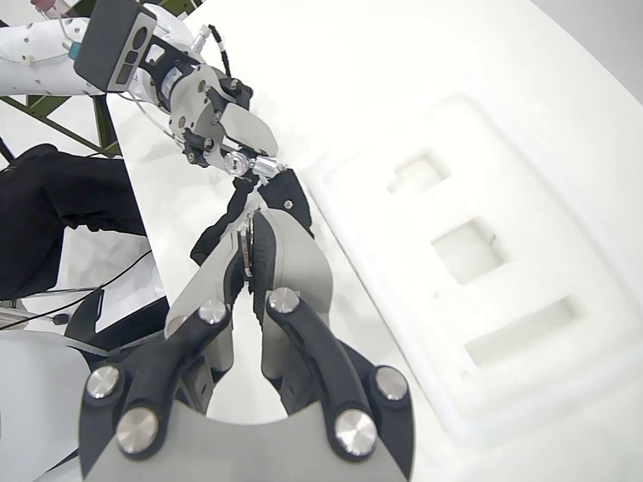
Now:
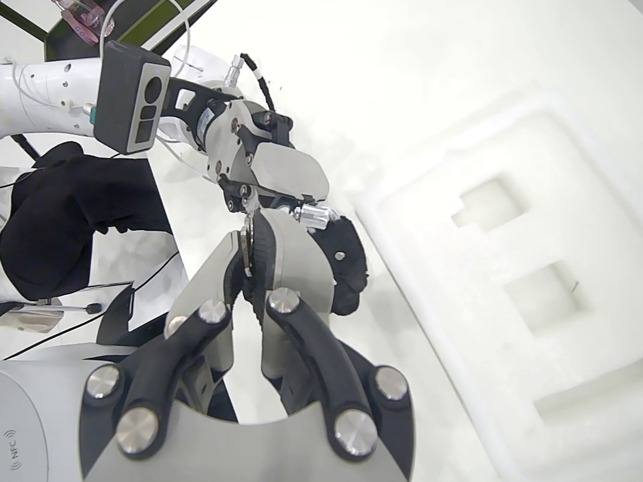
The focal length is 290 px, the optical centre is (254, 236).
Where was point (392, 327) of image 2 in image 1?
[341, 293]
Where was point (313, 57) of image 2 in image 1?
[274, 60]
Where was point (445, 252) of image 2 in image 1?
[382, 216]
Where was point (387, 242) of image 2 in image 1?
[332, 210]
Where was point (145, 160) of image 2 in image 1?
[119, 156]
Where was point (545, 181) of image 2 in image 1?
[462, 152]
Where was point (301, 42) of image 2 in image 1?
[263, 48]
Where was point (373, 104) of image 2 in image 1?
[323, 98]
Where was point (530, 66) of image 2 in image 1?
[452, 64]
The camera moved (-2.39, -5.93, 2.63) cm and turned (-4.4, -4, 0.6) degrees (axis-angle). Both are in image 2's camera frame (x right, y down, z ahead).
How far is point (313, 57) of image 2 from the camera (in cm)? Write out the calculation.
In image 1: (274, 60)
Lens distortion: too large to triangulate
Depth by eye: about 37.8 cm
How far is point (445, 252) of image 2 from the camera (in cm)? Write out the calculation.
In image 1: (382, 216)
Lens distortion: too large to triangulate
Depth by eye: about 25.8 cm
